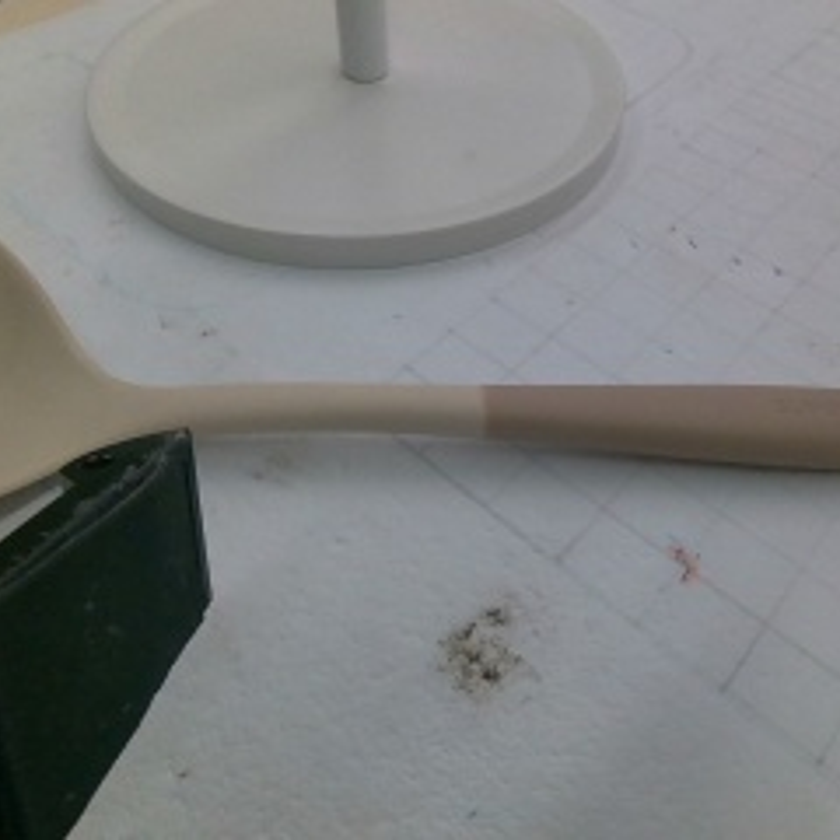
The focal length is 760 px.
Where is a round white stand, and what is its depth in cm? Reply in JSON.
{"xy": [306, 166], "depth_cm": 26.9}
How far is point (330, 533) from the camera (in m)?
0.19
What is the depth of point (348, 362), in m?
0.23
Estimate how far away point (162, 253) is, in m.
0.25
